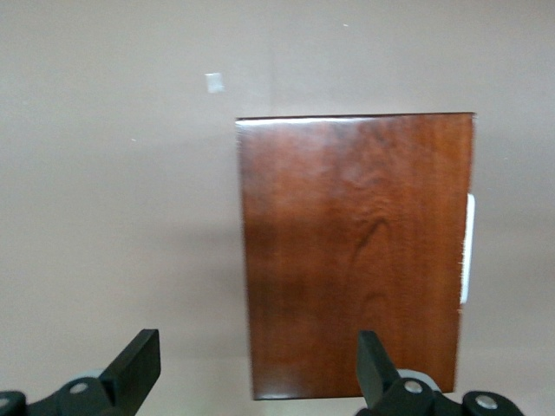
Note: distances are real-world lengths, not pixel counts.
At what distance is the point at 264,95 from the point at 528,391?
0.754m

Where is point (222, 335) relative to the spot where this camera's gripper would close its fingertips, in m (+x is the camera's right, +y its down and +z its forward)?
(-0.098, 0.172, 0.467)

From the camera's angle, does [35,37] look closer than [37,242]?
Yes

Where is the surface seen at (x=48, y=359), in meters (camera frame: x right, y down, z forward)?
(-0.444, 0.282, 0.637)

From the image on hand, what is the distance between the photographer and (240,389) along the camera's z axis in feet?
2.139

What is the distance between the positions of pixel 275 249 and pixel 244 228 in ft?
0.137

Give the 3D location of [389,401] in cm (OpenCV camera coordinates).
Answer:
(3.2, 5.5, 9.7)

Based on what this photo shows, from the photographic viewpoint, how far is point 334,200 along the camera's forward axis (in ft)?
1.224

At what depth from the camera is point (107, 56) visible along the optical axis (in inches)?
21.36

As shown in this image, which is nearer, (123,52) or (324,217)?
(324,217)

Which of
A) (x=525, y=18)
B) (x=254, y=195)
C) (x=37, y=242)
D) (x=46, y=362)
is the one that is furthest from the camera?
(x=46, y=362)

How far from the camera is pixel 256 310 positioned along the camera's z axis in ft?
1.299

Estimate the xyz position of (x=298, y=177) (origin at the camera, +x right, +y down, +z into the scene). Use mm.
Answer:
(20, -38, 368)

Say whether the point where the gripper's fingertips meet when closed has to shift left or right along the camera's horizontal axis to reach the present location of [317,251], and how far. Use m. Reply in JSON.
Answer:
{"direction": "right", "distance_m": 0.053}

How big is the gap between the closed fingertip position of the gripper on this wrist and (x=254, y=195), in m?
0.223

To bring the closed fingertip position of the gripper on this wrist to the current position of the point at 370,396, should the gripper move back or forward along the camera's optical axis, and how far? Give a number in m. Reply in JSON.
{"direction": "back", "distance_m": 0.039}

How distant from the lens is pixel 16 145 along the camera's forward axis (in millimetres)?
567

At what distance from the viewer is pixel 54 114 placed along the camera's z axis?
55.8 centimetres

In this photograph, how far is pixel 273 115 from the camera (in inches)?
22.07

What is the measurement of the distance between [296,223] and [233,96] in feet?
0.938

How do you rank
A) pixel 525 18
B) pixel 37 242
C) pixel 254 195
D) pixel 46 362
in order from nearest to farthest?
pixel 254 195
pixel 525 18
pixel 37 242
pixel 46 362

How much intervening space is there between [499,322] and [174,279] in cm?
61.2

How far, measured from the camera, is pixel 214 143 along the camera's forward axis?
1.865 feet

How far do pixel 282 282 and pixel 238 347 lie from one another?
314 millimetres

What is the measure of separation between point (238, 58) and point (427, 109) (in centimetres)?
32.6

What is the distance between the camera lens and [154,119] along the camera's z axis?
561 millimetres

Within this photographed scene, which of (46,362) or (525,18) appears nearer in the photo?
(525,18)
